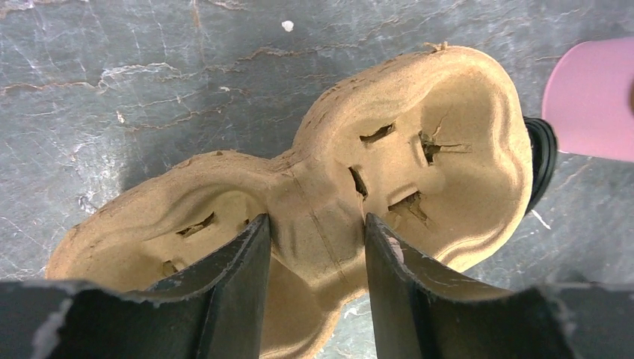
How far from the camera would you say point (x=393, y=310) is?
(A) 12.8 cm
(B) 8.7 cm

B

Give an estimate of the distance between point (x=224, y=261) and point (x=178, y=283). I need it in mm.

18 mm

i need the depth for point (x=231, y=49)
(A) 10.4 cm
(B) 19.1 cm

B

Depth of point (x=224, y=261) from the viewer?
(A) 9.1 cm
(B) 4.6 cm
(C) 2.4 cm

A

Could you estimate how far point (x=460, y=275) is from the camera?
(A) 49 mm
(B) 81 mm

B

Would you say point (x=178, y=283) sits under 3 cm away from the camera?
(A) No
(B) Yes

A

